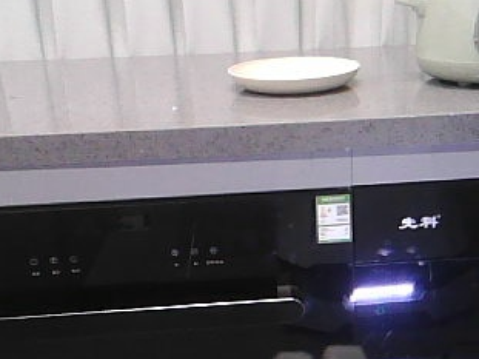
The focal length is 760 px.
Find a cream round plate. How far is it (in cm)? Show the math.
Location: (251, 76)
Opposite edges: (231, 75), (353, 75)
Span in the image = 353 − 231 = 122 px
Physical span ≈ 17.4 cm
Distance from the camera = focal length × physical span / span in the image = 760 × 17.4 / 122 = 108.4 cm
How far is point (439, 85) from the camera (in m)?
1.11
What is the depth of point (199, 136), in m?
0.93
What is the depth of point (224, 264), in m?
0.99
